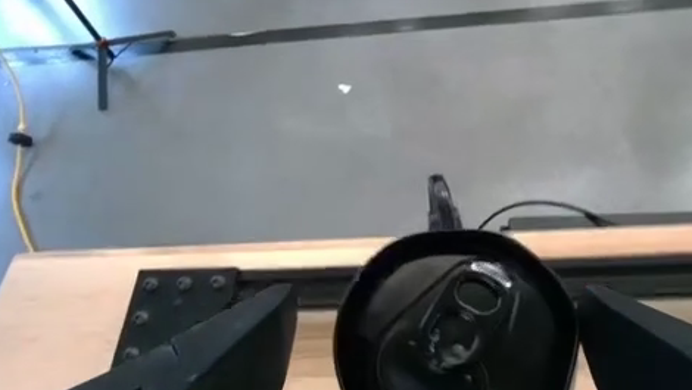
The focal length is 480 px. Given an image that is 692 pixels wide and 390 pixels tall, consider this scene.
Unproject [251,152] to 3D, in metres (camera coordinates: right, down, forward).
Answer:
(-0.289, -0.130, 1.531)

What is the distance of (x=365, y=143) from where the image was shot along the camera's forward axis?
145.8 centimetres

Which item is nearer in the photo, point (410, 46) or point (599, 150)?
point (599, 150)

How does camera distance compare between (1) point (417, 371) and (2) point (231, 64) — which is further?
(2) point (231, 64)

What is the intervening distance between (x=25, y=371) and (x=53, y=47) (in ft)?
6.764

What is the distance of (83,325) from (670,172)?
137.3cm

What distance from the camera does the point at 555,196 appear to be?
1.230 m

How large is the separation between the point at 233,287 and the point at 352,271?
67mm

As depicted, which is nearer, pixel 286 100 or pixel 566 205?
pixel 566 205

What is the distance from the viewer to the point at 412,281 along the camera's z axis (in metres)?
0.110

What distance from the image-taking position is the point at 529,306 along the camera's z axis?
0.101 m

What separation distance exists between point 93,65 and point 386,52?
1.106 metres

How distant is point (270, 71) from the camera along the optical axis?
171.2cm

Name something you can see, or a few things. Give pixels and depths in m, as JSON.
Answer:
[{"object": "pale black-topped can", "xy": [457, 346], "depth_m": 0.098}]

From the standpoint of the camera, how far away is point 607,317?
86 mm

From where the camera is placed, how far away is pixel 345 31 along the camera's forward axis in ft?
5.758

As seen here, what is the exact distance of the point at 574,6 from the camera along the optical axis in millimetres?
1604

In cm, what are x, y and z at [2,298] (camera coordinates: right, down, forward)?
(-21.8, 6.6, 32.4)
